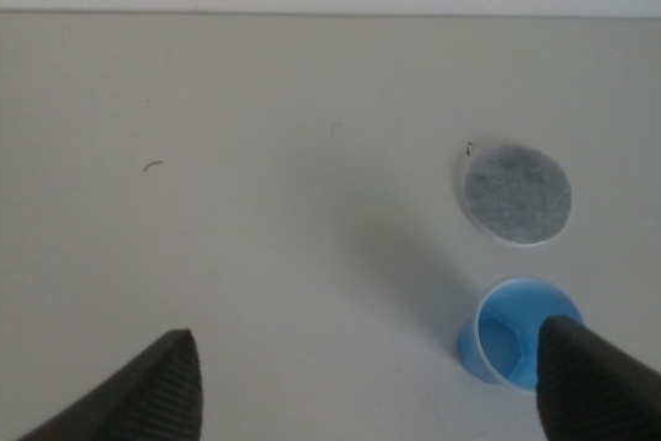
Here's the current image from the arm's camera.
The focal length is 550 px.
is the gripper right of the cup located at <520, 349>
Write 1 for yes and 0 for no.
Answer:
0
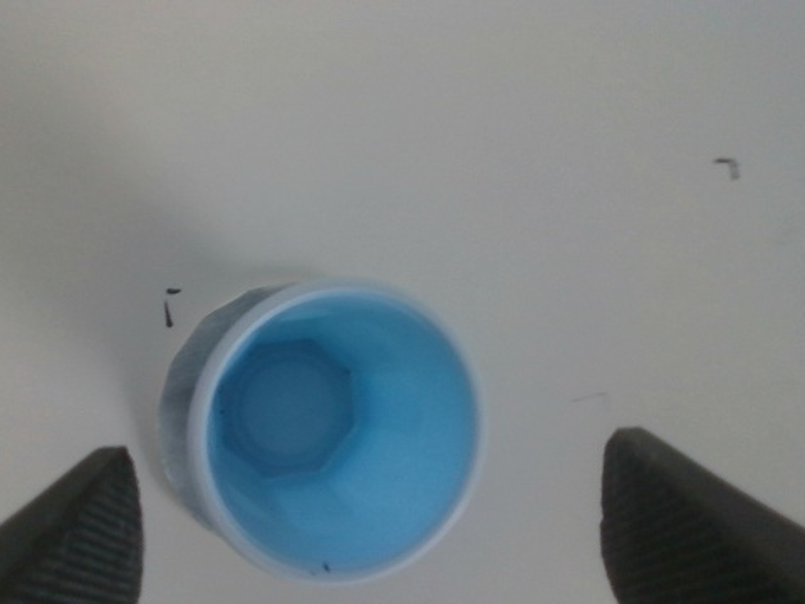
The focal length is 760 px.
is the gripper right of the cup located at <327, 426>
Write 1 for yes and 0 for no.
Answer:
1
